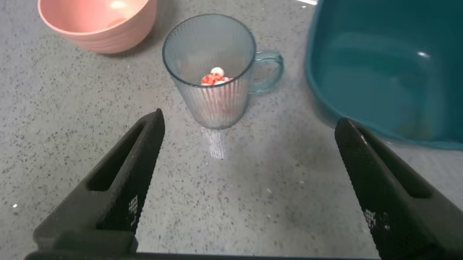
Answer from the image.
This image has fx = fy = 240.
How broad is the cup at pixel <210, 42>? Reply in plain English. I'd put it at 97 mm.
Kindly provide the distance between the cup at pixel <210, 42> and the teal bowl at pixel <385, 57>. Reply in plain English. Close to 249 mm.
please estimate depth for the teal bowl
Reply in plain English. The camera is 324 mm from the teal bowl.
